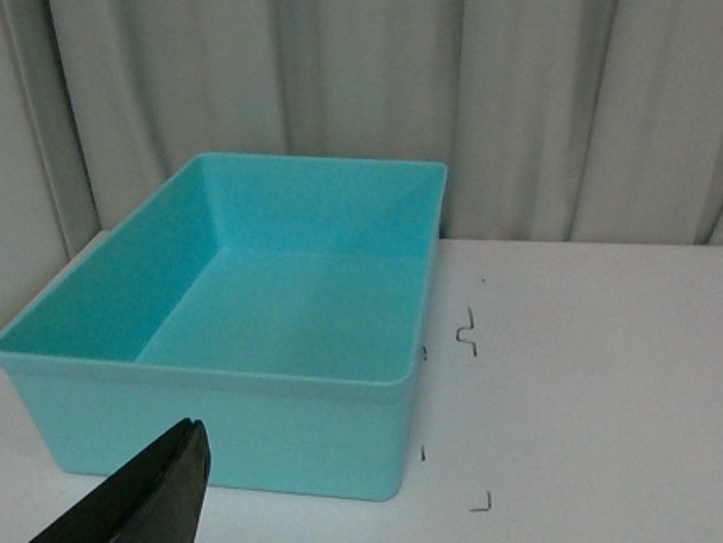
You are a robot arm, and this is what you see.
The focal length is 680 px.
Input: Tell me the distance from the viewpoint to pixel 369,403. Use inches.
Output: 13.8
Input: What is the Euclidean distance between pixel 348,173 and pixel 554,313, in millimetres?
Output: 221
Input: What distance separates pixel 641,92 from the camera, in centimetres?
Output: 56.4
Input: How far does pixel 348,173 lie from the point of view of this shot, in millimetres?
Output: 609
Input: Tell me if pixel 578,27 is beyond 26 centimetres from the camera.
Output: Yep.
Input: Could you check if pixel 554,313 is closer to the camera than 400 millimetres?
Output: Nope.
